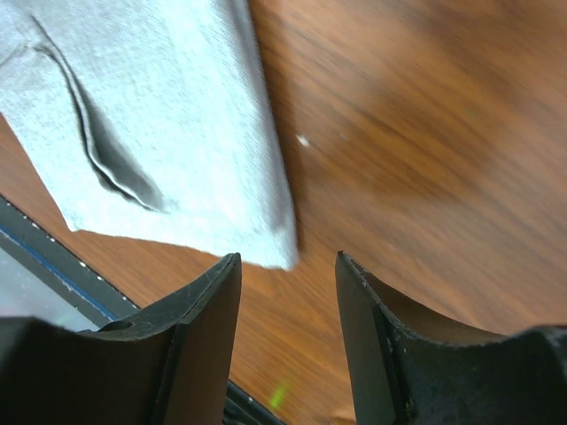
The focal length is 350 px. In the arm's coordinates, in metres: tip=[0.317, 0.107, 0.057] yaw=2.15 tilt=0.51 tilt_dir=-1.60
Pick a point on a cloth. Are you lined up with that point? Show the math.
Cloth: pixel (135, 105)
Going straight down, the gripper lands at: (326, 204)
Error right in the picture ≈ -0.122 m
Error up in the picture ≈ 0.039 m
Picture right, in the arm's axes = (cos(yaw), sin(yaw)) = (cos(2.15), sin(2.15)) = (-0.547, 0.837)
Picture up, in the arm's axes = (-sin(yaw), cos(yaw)) = (-0.837, -0.547)
Move = error right · picture right + error up · picture up = -0.122 · (-0.547, 0.837) + 0.039 · (-0.837, -0.547) = (0.034, -0.123) m
Goal = tip + move = (0.317, 0.107) + (0.034, -0.123) = (0.351, -0.016) m
Length of the move = √(0.034² + (-0.123)²) = 0.128 m
Lined up (within 0.02 m)? 0.128 ≥ 0.02, so no
